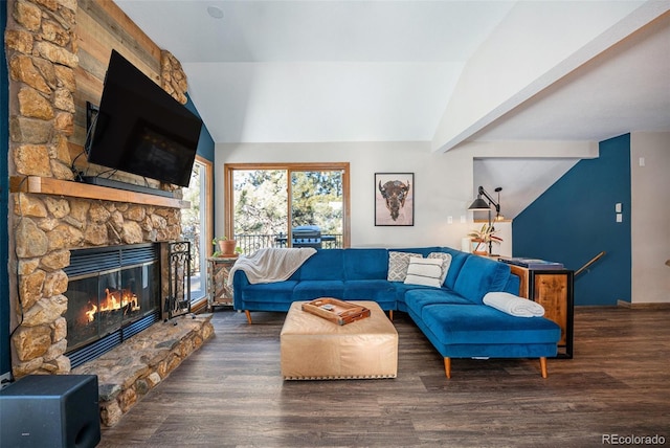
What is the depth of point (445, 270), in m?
3.498
